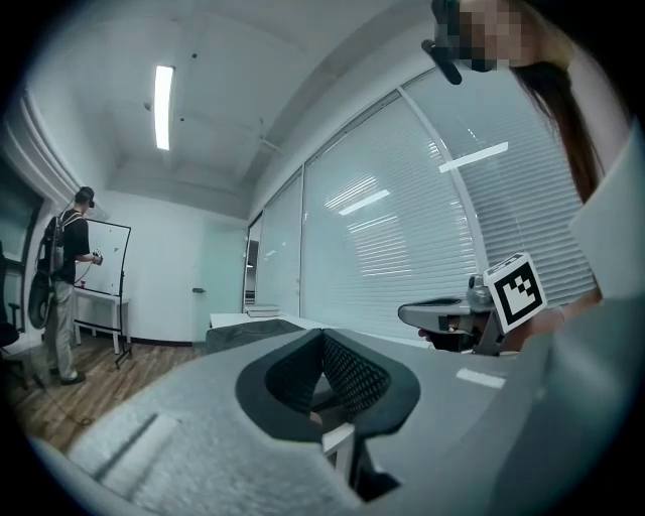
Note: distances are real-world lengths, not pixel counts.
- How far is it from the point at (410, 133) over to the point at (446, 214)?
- 535 millimeters
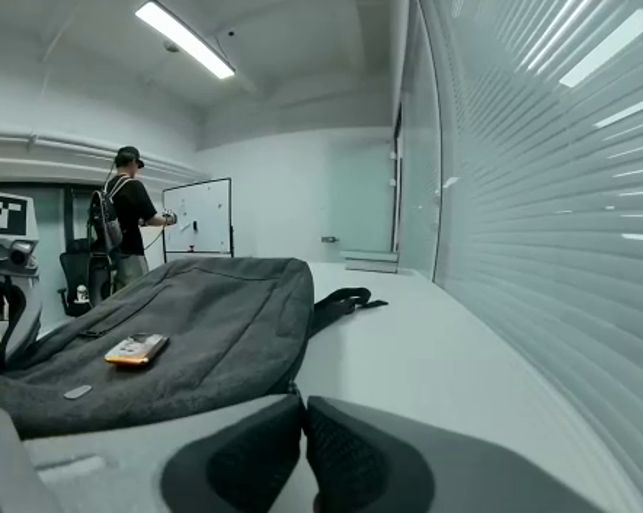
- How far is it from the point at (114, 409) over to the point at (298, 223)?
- 3162 millimeters
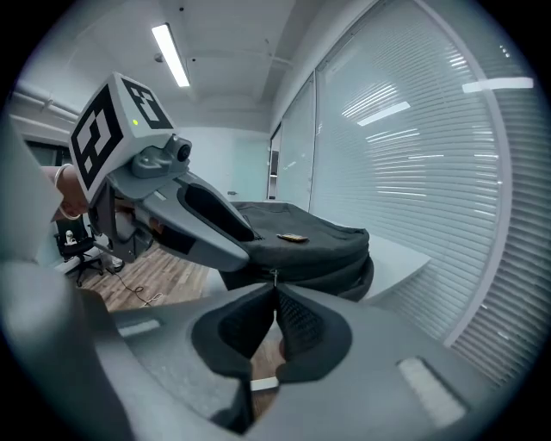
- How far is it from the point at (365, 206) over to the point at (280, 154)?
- 1897 millimeters
